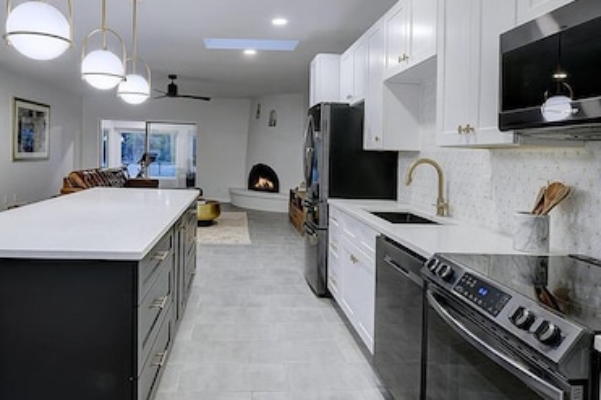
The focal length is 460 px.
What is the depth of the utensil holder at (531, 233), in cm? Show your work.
Endpoints: (530, 212), (530, 254)
Actual size ≈ 17.5 cm
Size in pixels = 254 - 212 = 42 px
Distance = focal length * actual size / size in pixels = 460 * 17.5 / 42 = 191.7 cm
